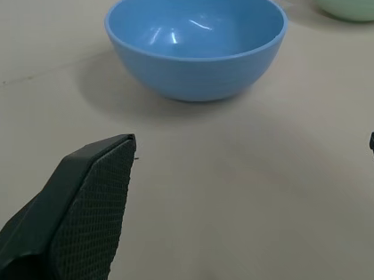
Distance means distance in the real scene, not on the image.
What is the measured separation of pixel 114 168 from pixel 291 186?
0.136 meters

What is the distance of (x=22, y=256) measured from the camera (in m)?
0.059

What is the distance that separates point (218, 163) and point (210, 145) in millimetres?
17

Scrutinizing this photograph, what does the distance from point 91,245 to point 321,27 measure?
0.347 meters

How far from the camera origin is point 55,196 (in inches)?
2.70

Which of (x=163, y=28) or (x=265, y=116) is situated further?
(x=163, y=28)

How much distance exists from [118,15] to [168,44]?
0.052 m

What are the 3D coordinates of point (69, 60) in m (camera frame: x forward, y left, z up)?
(0.315, 0.102, 0.070)

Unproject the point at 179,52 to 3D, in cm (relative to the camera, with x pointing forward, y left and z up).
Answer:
(30.1, 0.6, 7.6)

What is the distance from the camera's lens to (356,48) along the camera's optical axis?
0.318 meters

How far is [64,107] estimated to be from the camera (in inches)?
10.59

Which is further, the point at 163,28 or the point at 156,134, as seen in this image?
the point at 163,28

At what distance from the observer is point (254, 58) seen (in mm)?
220

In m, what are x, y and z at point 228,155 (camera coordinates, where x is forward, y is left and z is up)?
(0.221, -0.026, -0.009)

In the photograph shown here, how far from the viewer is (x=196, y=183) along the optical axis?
204 mm

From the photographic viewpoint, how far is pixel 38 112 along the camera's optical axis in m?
0.265

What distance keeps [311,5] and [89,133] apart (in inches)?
11.74

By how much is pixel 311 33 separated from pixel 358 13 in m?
0.054

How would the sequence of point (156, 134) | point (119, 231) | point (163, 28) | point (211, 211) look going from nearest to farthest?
point (119, 231) → point (211, 211) → point (156, 134) → point (163, 28)

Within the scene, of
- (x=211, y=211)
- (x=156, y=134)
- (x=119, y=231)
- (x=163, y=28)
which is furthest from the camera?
(x=163, y=28)

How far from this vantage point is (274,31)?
0.253m

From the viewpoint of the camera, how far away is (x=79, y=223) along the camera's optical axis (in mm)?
69

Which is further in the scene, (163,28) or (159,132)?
(163,28)
